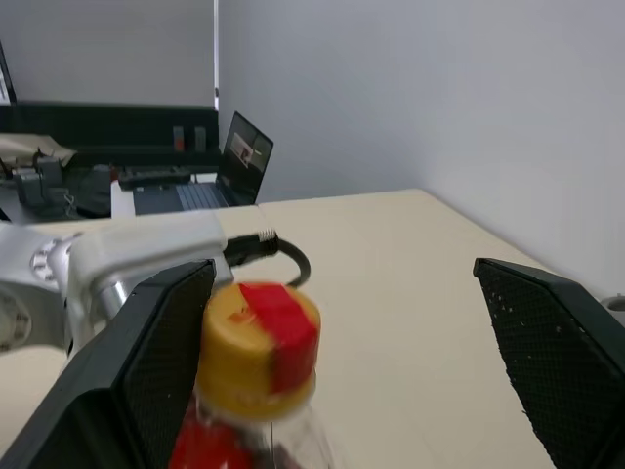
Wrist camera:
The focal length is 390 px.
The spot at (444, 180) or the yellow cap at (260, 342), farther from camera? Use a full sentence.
Seen from the camera, of the spot at (444, 180) and the yellow cap at (260, 342) the further one is the spot at (444, 180).
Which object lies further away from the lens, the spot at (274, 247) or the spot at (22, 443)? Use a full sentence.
As for the spot at (274, 247) and the spot at (22, 443), the farther away is the spot at (274, 247).
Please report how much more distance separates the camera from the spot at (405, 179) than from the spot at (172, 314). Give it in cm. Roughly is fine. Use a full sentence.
Along the depth axis, the spot at (405, 179) lies beyond the spot at (172, 314) by 80 centimeters.
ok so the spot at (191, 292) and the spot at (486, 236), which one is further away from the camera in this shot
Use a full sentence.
In this photo, of the spot at (191, 292) and the spot at (486, 236), the more distant one is the spot at (486, 236).
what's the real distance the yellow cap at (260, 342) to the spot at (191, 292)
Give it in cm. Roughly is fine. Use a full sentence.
The estimated distance from the spot at (191, 292) to the yellow cap at (260, 342) is 2 centimeters.
